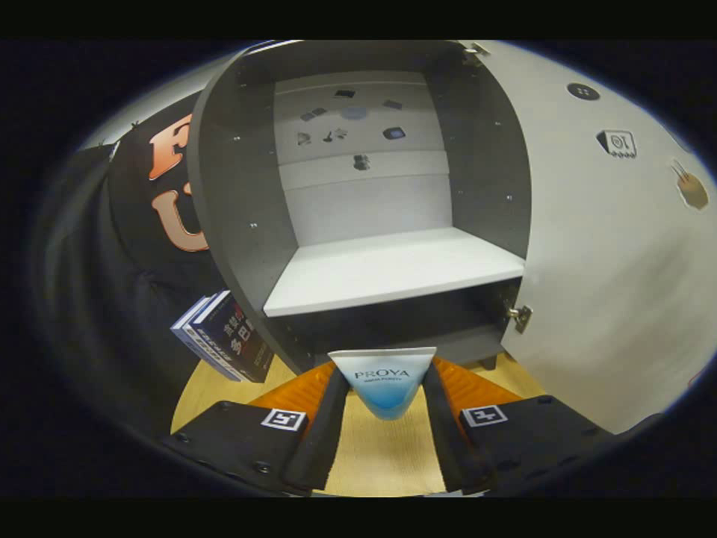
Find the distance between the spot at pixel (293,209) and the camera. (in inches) Roughly 21.9 in from the viewpoint.
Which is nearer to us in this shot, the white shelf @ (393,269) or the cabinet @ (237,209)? That would be the cabinet.
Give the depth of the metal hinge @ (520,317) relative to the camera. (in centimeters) About 33.6 cm.
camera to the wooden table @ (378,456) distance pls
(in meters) I'd estimate 0.320 m.
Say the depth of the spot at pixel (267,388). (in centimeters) 53.6 cm, roughly.
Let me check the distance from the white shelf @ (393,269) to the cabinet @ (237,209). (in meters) That's roughly 0.253 m.
